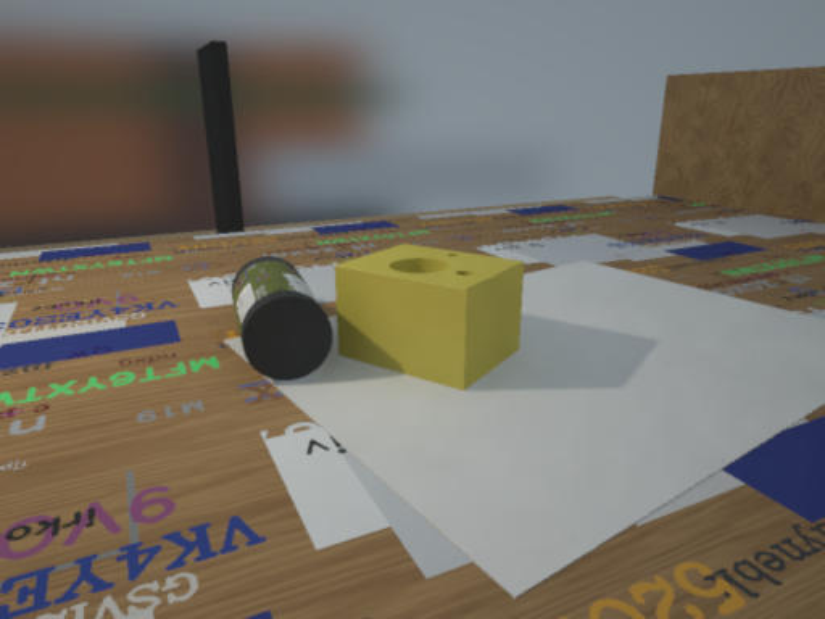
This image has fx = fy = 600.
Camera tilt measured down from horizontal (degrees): 19
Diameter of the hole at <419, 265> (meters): 0.043
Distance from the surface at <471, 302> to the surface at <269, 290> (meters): 0.136
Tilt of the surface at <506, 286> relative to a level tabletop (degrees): 90
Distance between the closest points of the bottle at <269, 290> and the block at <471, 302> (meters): 0.010
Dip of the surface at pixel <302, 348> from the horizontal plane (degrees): 90
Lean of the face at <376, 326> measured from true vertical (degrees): 0
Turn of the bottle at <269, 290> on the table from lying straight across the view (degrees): 71
